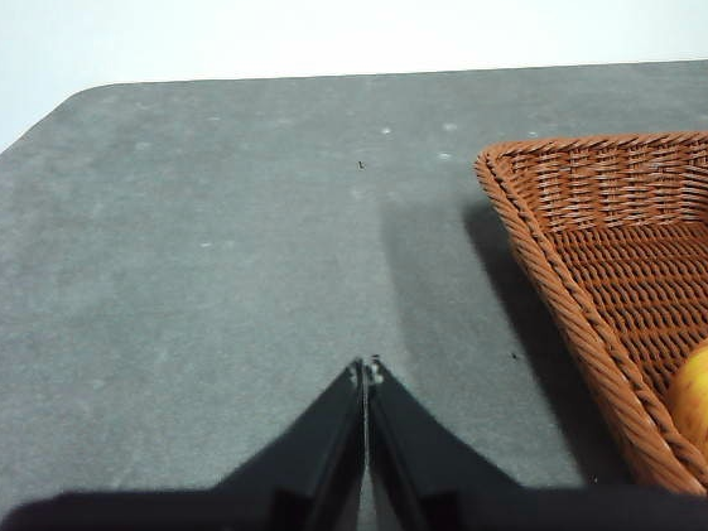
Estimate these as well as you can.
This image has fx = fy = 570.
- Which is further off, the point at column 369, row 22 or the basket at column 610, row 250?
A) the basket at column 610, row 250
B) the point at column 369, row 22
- B
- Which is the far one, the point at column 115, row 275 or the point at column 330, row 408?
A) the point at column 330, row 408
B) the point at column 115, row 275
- B
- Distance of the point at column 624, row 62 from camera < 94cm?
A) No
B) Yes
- B
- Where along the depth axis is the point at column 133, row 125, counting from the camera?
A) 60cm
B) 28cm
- A
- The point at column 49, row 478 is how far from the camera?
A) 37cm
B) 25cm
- B
